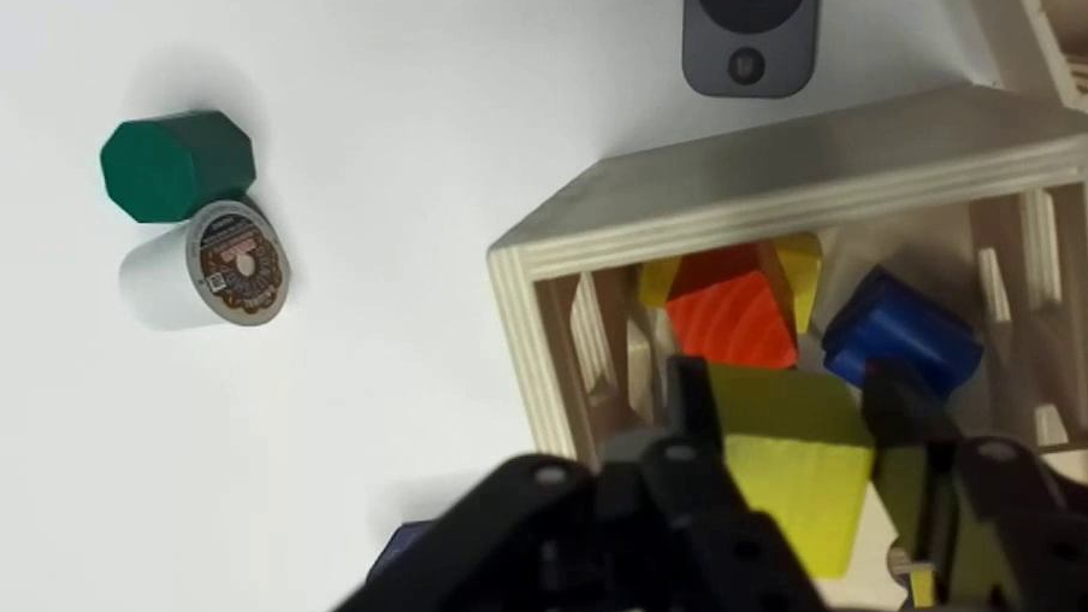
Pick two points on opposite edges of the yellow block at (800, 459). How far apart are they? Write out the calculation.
Physical size ≈ 3.9 cm
Opposite edges: (784, 371), (822, 578)
Apparent size = √((822 − 784)² + (578 − 371)²) = 210 px
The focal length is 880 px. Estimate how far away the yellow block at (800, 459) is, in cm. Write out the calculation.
Distance = focal length × physical size / apparent size = 880 × 3.9 / 210 = 16.3 cm
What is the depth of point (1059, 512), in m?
0.106
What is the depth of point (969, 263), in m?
0.317
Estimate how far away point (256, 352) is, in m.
0.388
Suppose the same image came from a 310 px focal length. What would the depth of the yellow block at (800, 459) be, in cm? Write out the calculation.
Distance = focal length × physical size / apparent size = 310 × 3.9 / 210 = 5.8 cm
